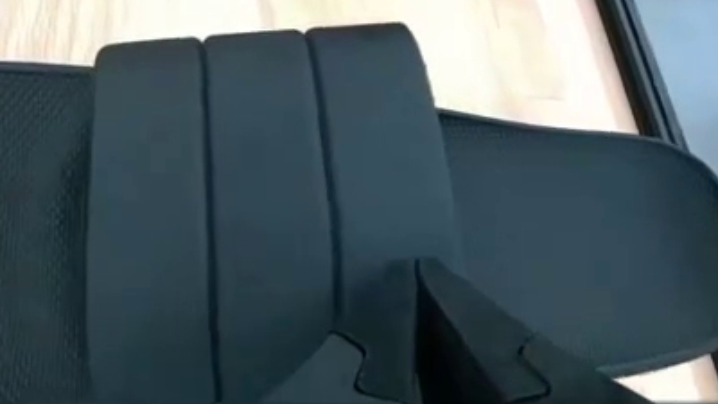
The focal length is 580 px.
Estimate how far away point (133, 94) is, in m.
0.133
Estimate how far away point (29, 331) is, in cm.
12.5
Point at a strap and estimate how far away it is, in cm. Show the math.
Location: (149, 324)
Opposite edges: (88, 226), (207, 221)
Size in pixels = √((207 - 88)² + (226 - 221)²) = 119 px
Actual size ≈ 2.6 cm
Depth = focal length × actual size / size in pixels = 580 × 2.6 / 119 = 12.7 cm
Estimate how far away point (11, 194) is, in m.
0.134
